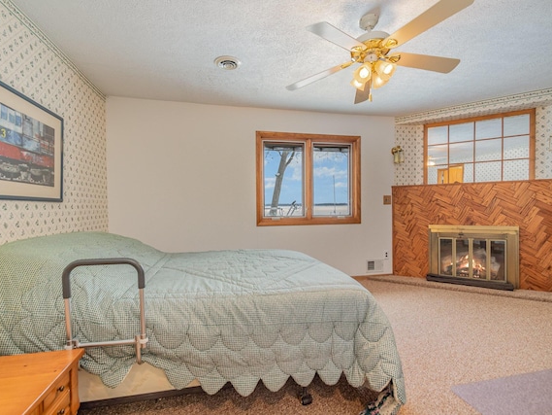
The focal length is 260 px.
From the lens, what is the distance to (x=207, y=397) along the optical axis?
1.46 metres

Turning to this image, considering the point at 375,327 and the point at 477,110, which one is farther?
the point at 477,110

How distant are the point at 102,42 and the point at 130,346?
2208mm

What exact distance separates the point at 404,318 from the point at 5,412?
9.17 ft

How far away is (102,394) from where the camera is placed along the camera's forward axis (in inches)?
47.5

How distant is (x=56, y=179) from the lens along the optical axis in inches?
76.7

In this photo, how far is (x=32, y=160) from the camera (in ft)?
5.57

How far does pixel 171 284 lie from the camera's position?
139cm

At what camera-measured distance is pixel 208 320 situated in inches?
47.9

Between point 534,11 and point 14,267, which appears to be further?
point 534,11

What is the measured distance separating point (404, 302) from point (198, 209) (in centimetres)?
267

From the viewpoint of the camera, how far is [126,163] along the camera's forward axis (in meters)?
3.01

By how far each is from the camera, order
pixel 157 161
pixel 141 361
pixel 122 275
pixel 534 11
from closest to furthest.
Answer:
pixel 141 361 < pixel 122 275 < pixel 534 11 < pixel 157 161

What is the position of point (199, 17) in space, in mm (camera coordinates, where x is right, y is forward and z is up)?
(-528, 1729, 1299)

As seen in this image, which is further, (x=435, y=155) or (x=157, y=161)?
(x=435, y=155)

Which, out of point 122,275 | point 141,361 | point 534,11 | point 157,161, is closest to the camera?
point 141,361

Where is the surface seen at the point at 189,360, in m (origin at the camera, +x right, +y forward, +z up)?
(-0.41, 1.20, -0.73)

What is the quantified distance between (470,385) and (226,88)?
320 centimetres

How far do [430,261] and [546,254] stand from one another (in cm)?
118

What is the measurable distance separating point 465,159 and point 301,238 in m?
2.60

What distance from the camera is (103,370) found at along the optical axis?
1146 mm

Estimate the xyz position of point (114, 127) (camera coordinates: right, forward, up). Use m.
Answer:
(-1.93, 2.97, 0.95)

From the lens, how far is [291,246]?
356 cm
